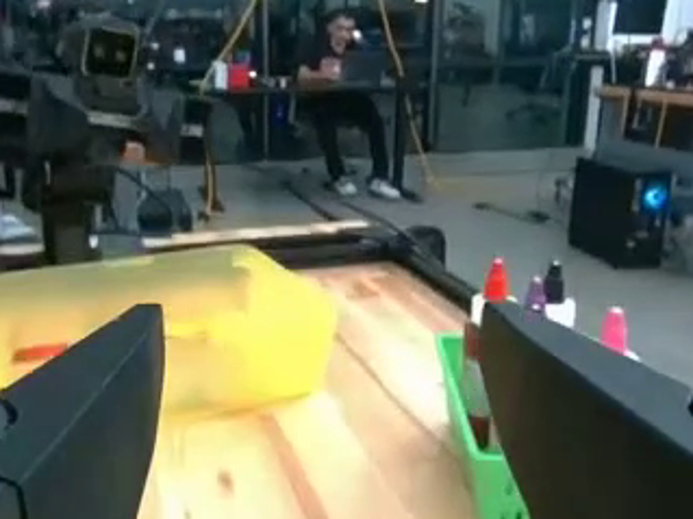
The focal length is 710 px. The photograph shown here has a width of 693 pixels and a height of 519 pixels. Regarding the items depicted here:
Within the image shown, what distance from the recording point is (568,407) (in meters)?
0.09

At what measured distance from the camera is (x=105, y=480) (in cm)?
7.7

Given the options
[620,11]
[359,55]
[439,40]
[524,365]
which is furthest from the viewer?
[439,40]

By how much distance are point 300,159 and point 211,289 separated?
443.2cm

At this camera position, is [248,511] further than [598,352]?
Yes

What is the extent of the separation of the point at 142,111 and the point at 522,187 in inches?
186.64

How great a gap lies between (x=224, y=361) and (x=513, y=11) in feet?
16.76

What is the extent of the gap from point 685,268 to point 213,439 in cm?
350.4

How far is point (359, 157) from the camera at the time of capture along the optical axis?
5.03 meters

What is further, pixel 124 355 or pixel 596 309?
pixel 596 309

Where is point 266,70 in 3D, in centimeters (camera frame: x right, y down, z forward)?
(-53.9, -125.4, 458.0)

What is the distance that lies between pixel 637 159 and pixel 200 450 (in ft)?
11.74

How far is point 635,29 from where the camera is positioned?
3969 millimetres

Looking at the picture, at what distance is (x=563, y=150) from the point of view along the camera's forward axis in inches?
216.02

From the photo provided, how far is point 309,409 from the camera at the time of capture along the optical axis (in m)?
0.51

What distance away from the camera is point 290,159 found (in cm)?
499.2

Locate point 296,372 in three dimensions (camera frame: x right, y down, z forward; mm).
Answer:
(-38, 81, 514)

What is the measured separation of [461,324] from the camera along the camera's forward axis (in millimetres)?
672

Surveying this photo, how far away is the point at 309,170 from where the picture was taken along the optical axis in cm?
510.1

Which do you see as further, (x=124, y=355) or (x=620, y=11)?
(x=620, y=11)

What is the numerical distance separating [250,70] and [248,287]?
402.6 centimetres

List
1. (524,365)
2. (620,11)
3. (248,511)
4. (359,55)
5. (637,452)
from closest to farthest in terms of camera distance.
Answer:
(637,452) < (524,365) < (248,511) < (620,11) < (359,55)

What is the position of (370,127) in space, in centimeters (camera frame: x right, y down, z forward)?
(14.8, -89.6, 474.6)
